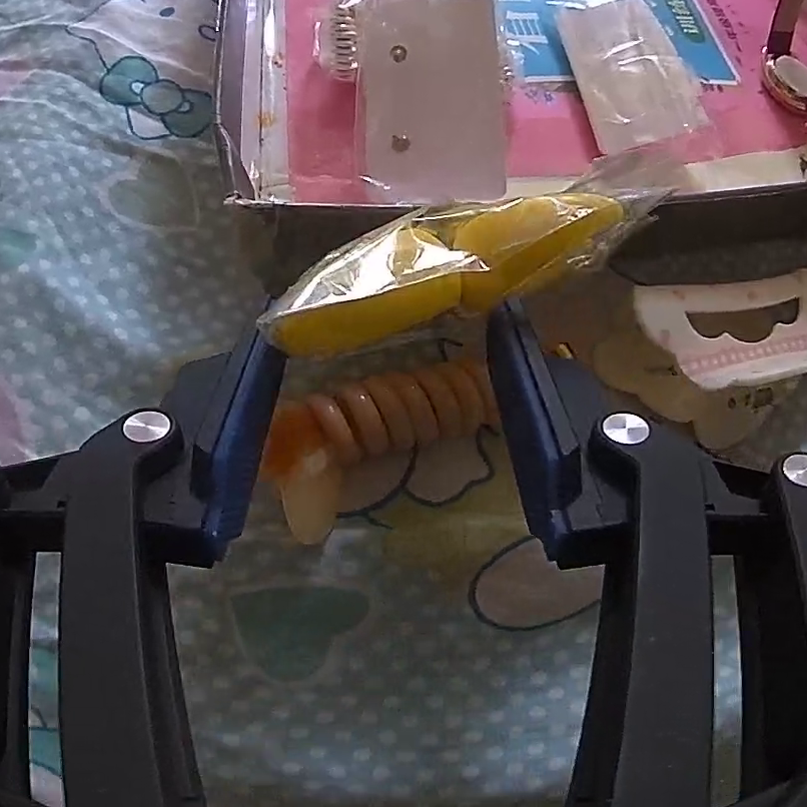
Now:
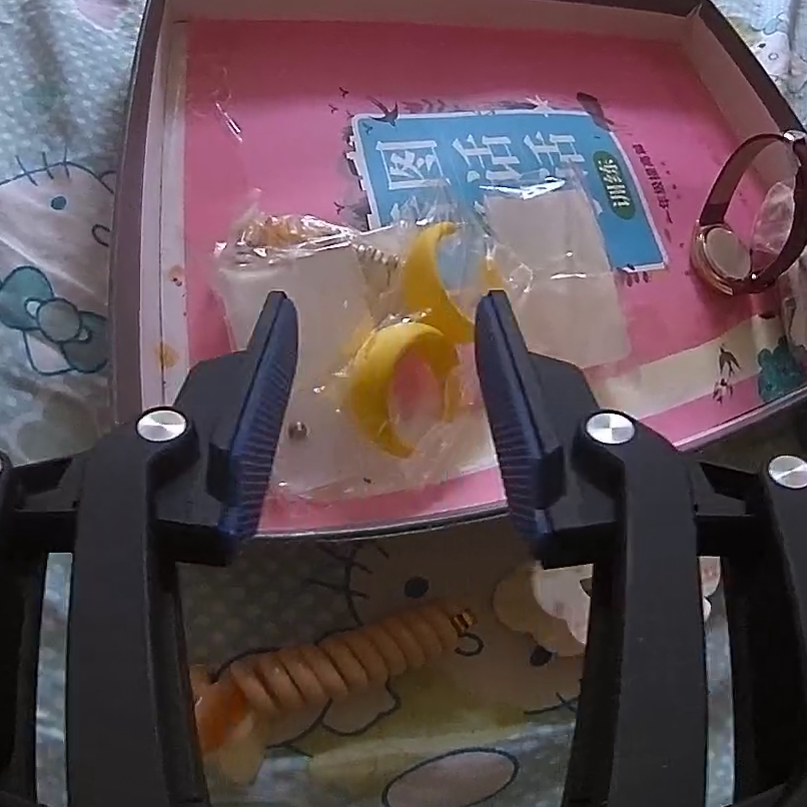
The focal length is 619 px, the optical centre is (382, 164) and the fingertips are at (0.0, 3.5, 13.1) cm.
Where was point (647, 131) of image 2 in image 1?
out of view
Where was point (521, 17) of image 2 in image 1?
out of view
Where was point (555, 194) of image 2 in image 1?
[623, 0]
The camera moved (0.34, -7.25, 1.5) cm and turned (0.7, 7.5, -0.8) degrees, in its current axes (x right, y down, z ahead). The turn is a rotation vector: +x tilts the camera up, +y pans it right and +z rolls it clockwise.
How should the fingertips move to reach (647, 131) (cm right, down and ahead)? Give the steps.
Match in image 1: out of view, so can't triangulate
Depth: about 28.7 cm
Right of the camera: about 13.1 cm
Down from the camera: about -1.6 cm
Offset = (right, down, depth) - fingertips = (13.1, -1.6, 28.7) - (0.0, 3.5, 13.1) = (13.1, -5.1, 15.6) cm
Would the fingertips close on that exact spot? no
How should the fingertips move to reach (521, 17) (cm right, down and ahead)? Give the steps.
Match in image 1: out of view, so can't triangulate
Depth: about 31.4 cm
Right of the camera: about 7.3 cm
Down from the camera: about -7.7 cm
Offset = (right, down, depth) - fingertips = (7.3, -7.7, 31.4) - (0.0, 3.5, 13.1) = (7.3, -11.2, 18.3) cm
Would the fingertips close on that exact spot? no
